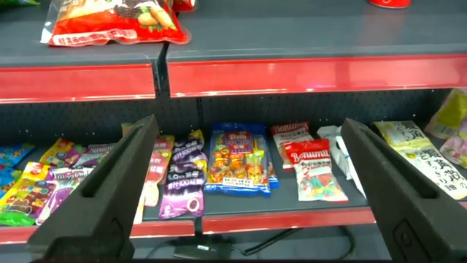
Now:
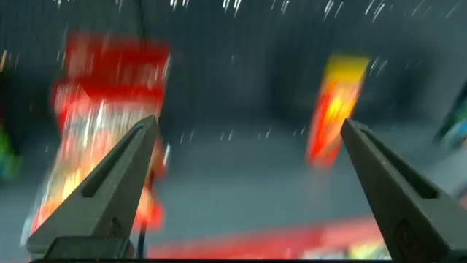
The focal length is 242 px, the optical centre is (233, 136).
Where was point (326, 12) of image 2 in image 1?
out of view
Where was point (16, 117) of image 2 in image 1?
out of view
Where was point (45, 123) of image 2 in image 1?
out of view
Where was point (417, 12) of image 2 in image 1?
out of view
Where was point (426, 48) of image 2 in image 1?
out of view
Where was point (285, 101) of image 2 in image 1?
out of view
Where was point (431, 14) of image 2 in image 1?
out of view
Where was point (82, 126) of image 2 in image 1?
out of view
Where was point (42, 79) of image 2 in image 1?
out of view
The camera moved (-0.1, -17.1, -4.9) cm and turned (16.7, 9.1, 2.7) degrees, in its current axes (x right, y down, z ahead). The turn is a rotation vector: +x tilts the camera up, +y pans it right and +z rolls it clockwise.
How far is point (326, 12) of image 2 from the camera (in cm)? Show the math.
Match in image 1: out of view, so can't triangulate
Depth ≈ 49.7 cm
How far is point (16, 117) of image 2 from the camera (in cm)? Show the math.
Match in image 1: out of view, so can't triangulate
Depth ≈ 47.2 cm
